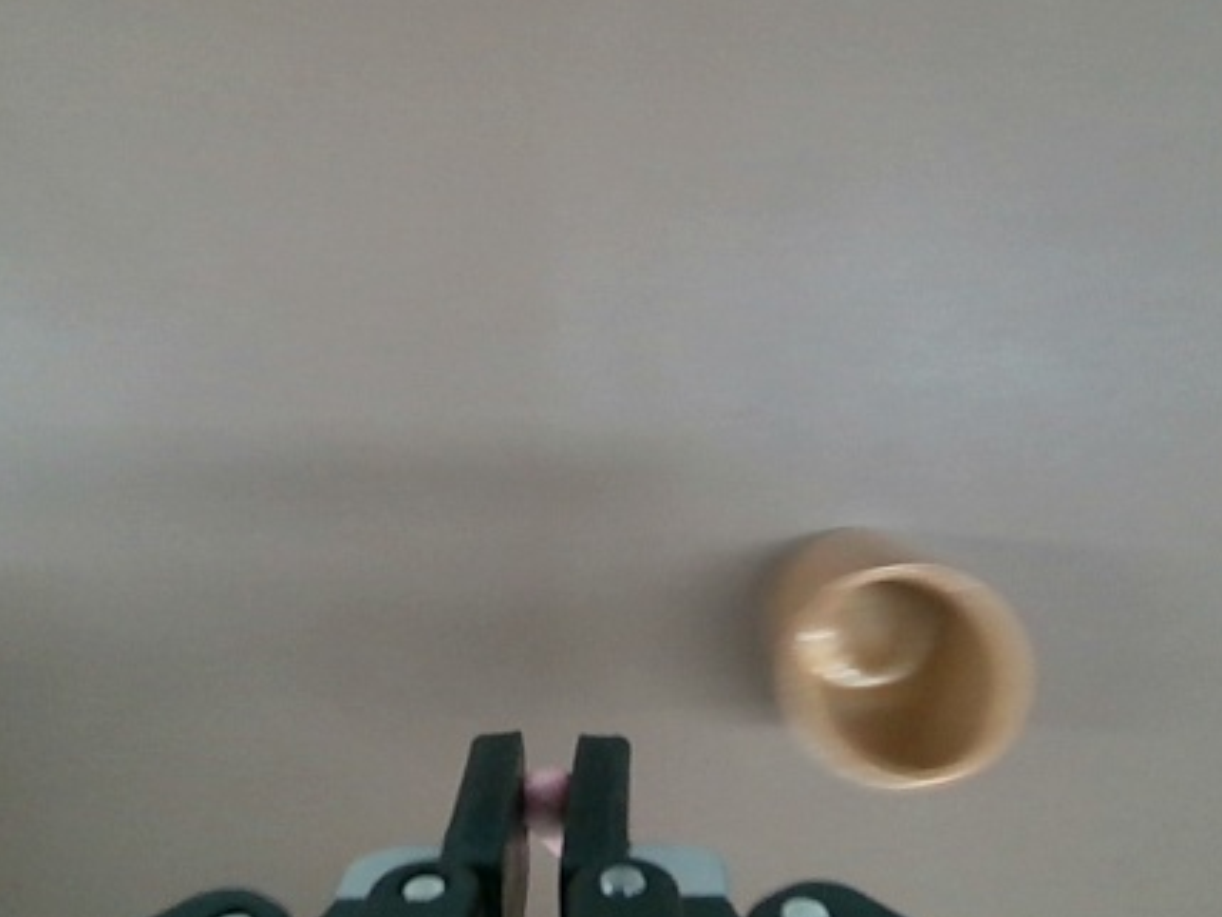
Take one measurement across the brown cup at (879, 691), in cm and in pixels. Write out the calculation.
Actual span ≈ 8.3 cm
Edge pixels: (842, 774), (938, 564)
Apparent span = √((938 - 842)² + (774 - 564)²) = 231 px
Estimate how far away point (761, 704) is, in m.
0.52
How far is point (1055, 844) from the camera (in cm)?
51.1
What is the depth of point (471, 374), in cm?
53.7
